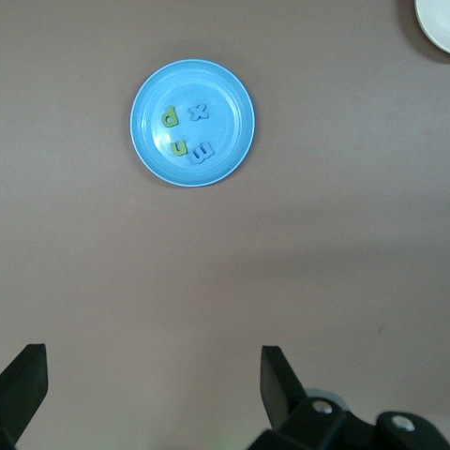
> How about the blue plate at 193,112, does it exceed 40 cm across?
No.
